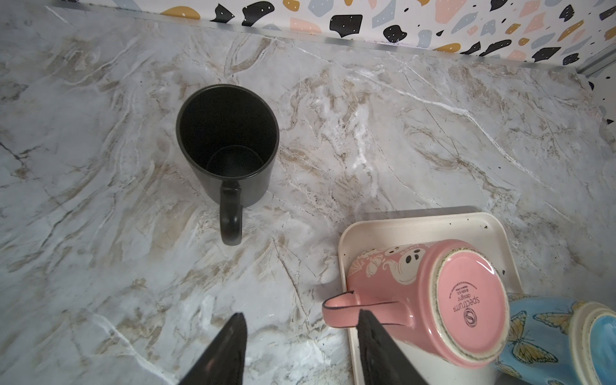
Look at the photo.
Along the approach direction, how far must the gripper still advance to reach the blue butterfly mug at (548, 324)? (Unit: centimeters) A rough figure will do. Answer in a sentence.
The gripper's remaining advance to be level with the blue butterfly mug at (548, 324) is 9 centimeters.
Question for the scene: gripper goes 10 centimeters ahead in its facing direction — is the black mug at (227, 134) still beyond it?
Yep
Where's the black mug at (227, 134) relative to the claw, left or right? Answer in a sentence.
Aligning the TCP with the black mug at (227, 134) requires a shift to the left.
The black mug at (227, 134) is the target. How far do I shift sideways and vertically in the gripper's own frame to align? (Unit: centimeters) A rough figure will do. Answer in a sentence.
The sideways and vertical offset from the gripper's axis to the black mug at (227, 134) is 8 centimeters to the left and 4 centimeters up.
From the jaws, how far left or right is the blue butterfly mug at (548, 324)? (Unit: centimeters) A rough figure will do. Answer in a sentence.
Compared with the fingertips, the blue butterfly mug at (548, 324) sits off to the side by 27 centimeters to the right.
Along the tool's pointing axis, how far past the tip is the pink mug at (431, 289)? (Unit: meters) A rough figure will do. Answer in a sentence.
The pink mug at (431, 289) lies ahead of the gripper tips, along the gripper axis, by 0.05 meters.
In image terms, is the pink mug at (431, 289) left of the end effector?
Nope
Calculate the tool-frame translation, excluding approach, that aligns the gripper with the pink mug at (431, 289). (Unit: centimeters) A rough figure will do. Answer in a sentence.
Aligning the claw with the pink mug at (431, 289) in the tool frame takes 9 centimeters to the right and 3 centimeters down.
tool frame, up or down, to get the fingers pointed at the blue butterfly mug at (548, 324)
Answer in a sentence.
For pointing at the blue butterfly mug at (548, 324), the required vertical shift in the gripper's frame is down.
